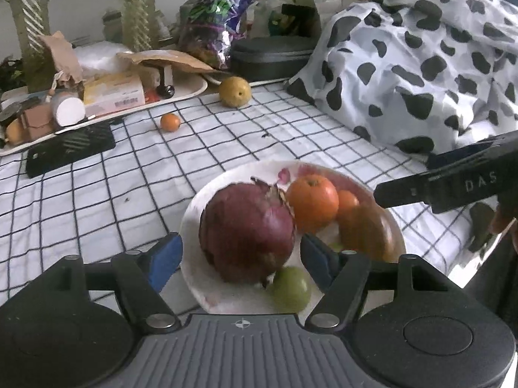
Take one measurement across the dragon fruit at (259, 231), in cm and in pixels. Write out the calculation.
Physical size ≈ 7.0 cm
Edges: (199, 226), (295, 235)
Apparent size = √((295 - 199)² + (235 - 226)²) = 96 px
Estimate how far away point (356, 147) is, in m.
0.389
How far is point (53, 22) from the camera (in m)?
0.734
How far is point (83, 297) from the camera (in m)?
0.064
